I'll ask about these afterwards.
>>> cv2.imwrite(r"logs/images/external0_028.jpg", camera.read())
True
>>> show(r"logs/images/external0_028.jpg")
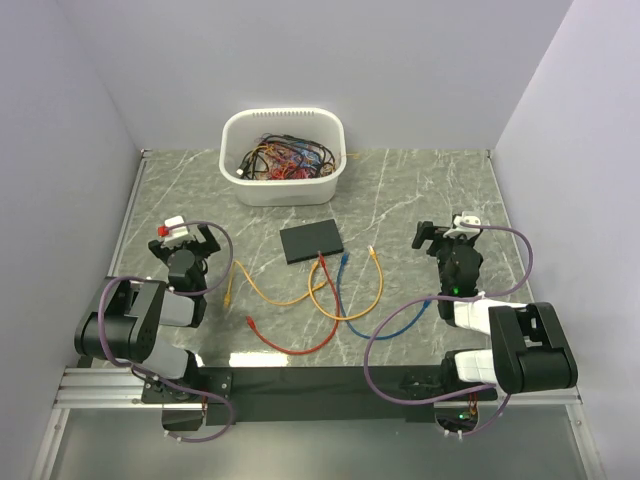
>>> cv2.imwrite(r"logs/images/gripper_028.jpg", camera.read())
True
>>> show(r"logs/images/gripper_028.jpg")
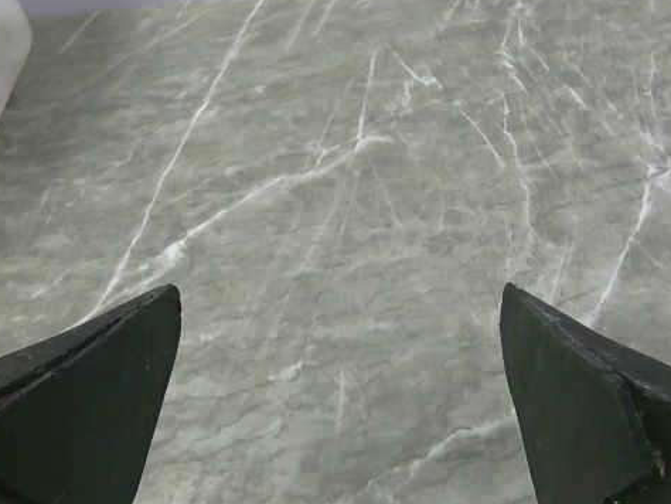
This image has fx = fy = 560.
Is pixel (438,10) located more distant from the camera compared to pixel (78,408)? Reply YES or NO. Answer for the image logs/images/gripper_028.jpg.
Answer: YES
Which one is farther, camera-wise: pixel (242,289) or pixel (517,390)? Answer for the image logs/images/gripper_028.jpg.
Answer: Pixel (242,289)
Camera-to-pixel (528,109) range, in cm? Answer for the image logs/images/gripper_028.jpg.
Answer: Around 35.6 centimeters
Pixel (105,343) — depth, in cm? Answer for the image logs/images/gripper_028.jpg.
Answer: Around 11.0 centimeters
